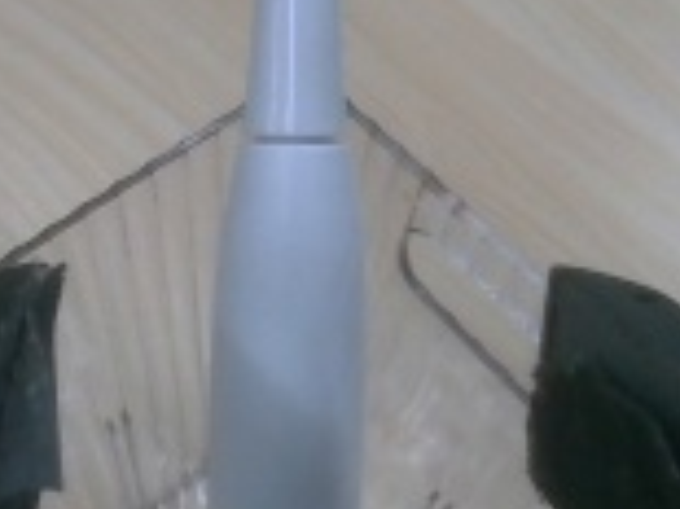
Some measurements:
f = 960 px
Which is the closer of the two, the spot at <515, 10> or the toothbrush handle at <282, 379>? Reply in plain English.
The toothbrush handle at <282, 379> is nearer the lens.
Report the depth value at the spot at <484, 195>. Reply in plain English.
Maybe 300 millimeters.
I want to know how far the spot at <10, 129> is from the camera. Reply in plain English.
It's 291 millimeters away.
